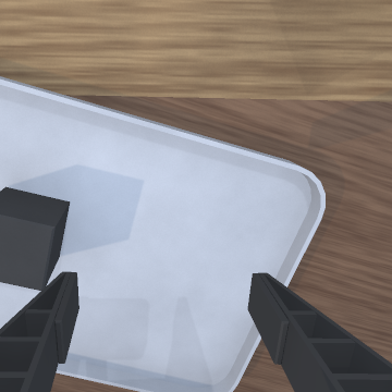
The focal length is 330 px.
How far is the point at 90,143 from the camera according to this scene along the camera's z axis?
0.194m

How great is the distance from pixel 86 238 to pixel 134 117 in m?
0.088

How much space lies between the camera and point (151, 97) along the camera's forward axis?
7.66 inches

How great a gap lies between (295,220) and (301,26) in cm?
11.5

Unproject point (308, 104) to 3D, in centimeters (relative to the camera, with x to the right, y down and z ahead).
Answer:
(6.5, -5.4, 21.2)

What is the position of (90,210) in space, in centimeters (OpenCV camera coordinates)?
(-6.9, 1.0, 20.8)

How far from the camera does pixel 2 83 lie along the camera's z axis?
16.4 centimetres

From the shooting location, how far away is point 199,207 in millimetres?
219

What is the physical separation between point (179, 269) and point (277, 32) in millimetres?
157

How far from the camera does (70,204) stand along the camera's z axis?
204 mm

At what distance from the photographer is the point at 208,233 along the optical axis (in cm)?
22.6

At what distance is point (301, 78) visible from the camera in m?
0.205

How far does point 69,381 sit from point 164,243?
146 millimetres

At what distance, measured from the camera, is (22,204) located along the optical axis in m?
0.178
